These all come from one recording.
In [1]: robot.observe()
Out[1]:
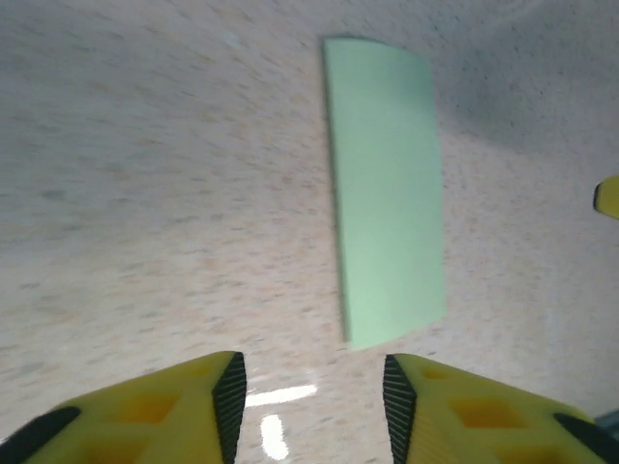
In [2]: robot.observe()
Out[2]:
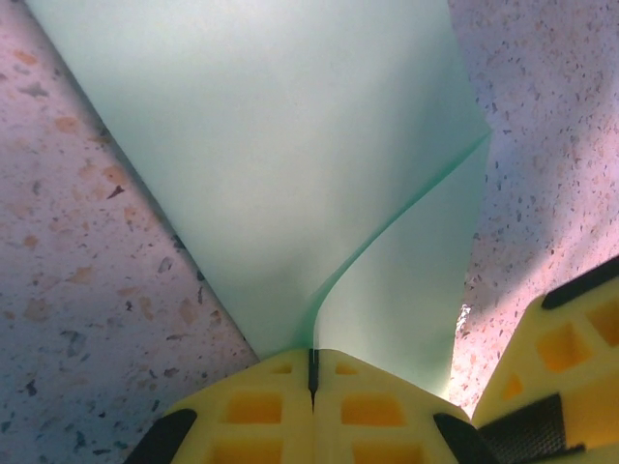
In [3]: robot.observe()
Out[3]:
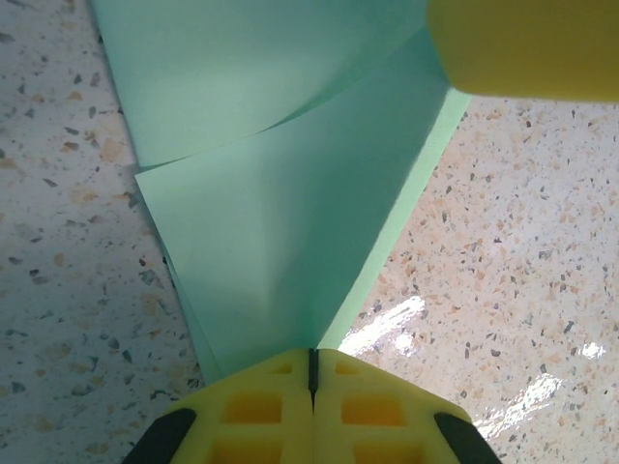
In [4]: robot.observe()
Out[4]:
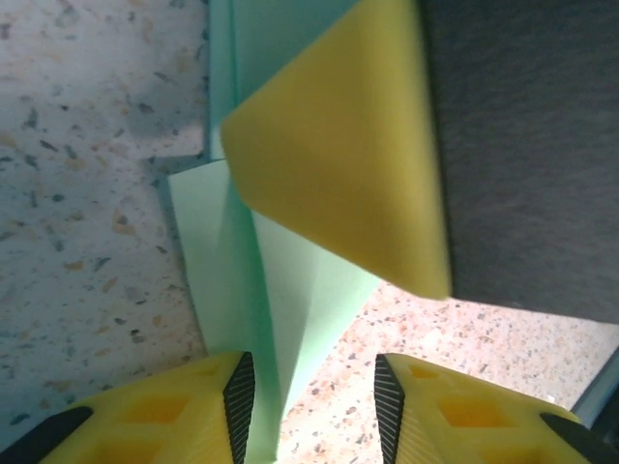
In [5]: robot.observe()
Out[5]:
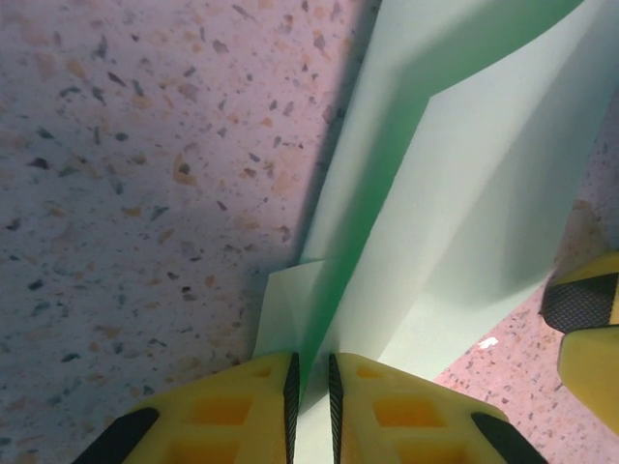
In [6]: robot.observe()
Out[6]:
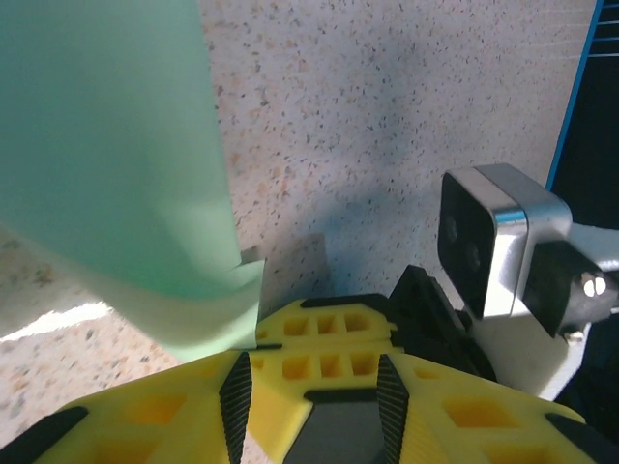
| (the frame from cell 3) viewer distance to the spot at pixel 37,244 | 0.077 metres |
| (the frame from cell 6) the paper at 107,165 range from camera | 0.101 metres |
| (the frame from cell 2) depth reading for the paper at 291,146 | 0.087 metres |
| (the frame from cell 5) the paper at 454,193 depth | 0.100 metres |
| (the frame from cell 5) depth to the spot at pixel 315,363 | 0.092 metres |
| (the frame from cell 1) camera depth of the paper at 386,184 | 0.259 metres |
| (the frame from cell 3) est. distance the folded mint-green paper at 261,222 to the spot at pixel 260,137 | 0.021 metres |
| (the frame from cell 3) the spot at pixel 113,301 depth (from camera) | 0.082 metres |
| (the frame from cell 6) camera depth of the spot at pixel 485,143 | 0.289 metres |
